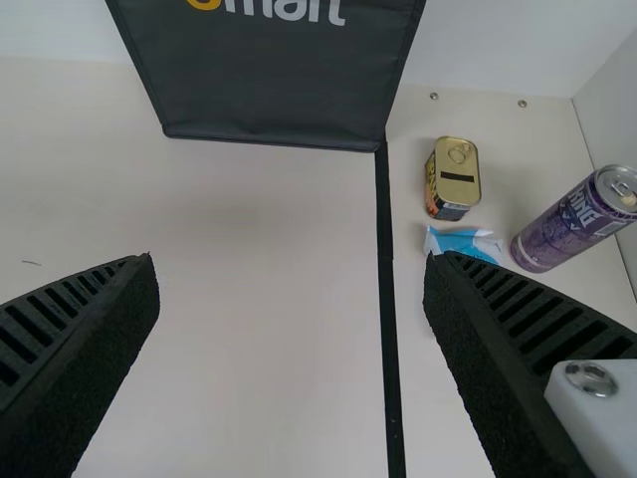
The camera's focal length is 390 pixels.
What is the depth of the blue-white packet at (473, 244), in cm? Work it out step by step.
Actual size ~ 8.7 cm
Opposite edges: (425, 237), (504, 249)
Size in the image = sqrt((504 - 425)**2 + (249 - 237)**2) = 80 px
Distance from the camera = focal length * actual size / size in the image = 390 * 8.7 / 80 = 42.4 cm
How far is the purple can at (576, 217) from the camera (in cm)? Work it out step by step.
Actual size ~ 5.7 cm
Opposite edges: (564, 196), (592, 245)
Size in the image = sqrt((592 - 564)**2 + (245 - 196)**2) = 56 px
Distance from the camera = focal length * actual size / size in the image = 390 * 5.7 / 56 = 39.7 cm
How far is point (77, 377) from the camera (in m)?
0.074
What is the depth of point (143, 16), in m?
0.368
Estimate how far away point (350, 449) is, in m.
0.382
